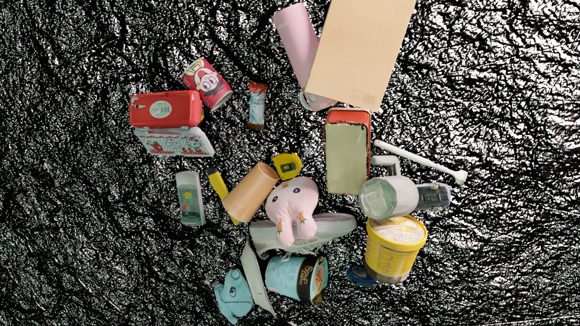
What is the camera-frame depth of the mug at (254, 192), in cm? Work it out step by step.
Opposite edges: (269, 165), (232, 216)
Real size across the view: about 13.9 cm
Size in the image = sqrt((269 - 232)^2 + (216 - 165)^2) = 63 px
Focal length: about 420 px
Depth = focal length * real size / size in the image = 420 * 13.9 / 63 = 92.7 cm
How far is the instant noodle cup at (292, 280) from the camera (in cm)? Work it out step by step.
Opposite edges: (264, 280), (327, 280)
Real size across the view: about 14.2 cm
Size in the image = 327 - 264 = 63 px
Depth = focal length * real size / size in the image = 420 * 14.2 / 63 = 94.7 cm
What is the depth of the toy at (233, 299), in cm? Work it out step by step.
Opposite edges: (218, 283), (246, 315)
Real size across the view: about 10.2 cm
Size in the image = sqrt((246 - 218)^2 + (315 - 283)^2) = 43 px
Depth = focal length * real size / size in the image = 420 * 10.2 / 43 = 99.6 cm
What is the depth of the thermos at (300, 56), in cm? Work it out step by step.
Opposite edges: (287, 6), (321, 109)
Real size across the view: about 21.1 cm
Size in the image = sqrt((321 - 287)^2 + (109 - 6)^2) = 108 px
Depth = focal length * real size / size in the image = 420 * 21.1 / 108 = 82.1 cm
